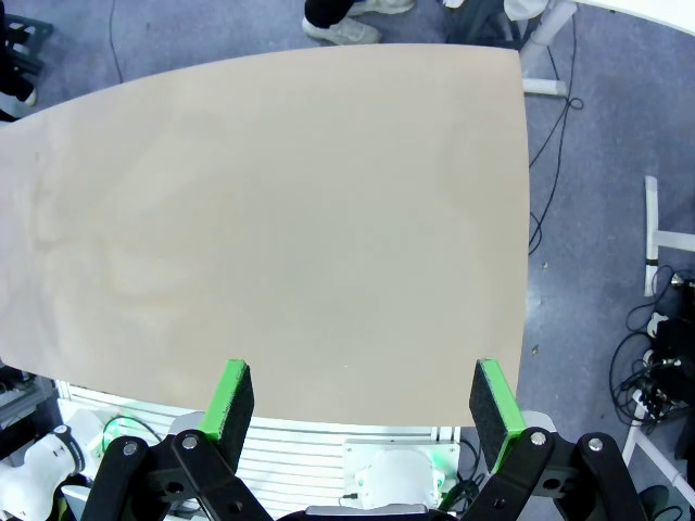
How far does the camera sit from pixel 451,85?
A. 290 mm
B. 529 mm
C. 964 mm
B
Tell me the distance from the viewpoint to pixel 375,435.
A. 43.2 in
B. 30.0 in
B
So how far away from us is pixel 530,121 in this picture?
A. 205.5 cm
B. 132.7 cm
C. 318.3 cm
B
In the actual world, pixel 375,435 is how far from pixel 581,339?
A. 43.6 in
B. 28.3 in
A
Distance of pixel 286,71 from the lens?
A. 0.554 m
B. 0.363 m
A
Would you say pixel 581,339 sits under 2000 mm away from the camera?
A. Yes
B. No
A
